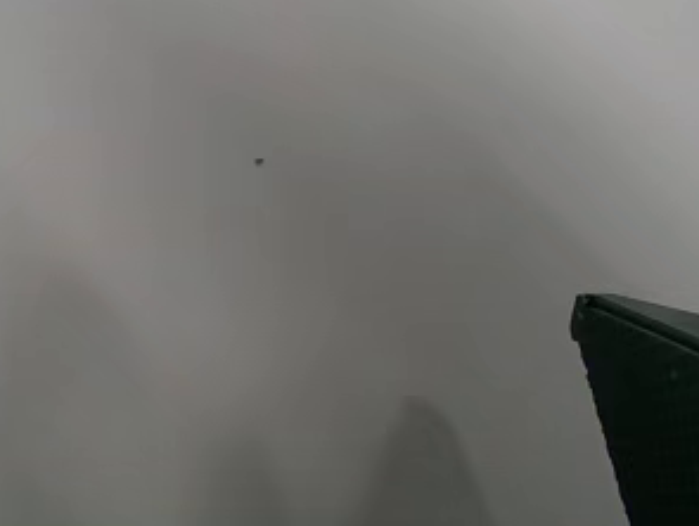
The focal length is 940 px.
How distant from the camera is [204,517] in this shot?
11.5 cm

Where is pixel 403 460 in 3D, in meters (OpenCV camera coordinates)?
(0.007, 0.026, 0.125)

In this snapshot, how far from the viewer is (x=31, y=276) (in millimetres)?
125

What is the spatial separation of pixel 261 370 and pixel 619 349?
0.049 m

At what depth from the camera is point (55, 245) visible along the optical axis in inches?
5.06

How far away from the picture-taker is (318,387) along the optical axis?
0.128 metres

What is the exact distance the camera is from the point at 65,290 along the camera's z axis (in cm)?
12.6

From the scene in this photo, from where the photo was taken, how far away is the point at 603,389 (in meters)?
0.102

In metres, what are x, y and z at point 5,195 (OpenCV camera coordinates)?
(-0.050, -0.010, 0.130)

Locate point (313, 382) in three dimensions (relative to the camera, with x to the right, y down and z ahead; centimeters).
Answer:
(-0.5, 1.6, 12.8)

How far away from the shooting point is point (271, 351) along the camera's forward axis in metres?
0.129

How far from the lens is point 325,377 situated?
0.422 feet

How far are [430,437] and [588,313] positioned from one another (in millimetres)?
33

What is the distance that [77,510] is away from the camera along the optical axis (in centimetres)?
11.1

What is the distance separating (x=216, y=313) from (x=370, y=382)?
23 mm
